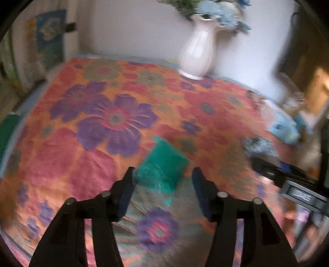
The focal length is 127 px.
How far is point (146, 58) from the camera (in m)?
0.320
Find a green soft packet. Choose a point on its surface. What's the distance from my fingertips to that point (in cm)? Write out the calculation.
Where the fingertips would meet: pixel (162, 170), depth ≈ 13.1 cm
Green soft packet: pixel (162, 166), depth ≈ 11.5 cm
Forward = object depth − fingertip depth = 11.5 − 13.1 = -1.6 cm
Right of the fingertips ≈ 0.0 cm
Down from the fingertips ≈ -0.7 cm
Total distance = √(forward² + right² + down²) = √((-1.6)² + 0.0² + (-0.7)²) = 1.7 cm
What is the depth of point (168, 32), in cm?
27.8
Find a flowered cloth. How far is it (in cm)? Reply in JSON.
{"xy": [86, 147], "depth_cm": 12.7}
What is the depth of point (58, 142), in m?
0.119
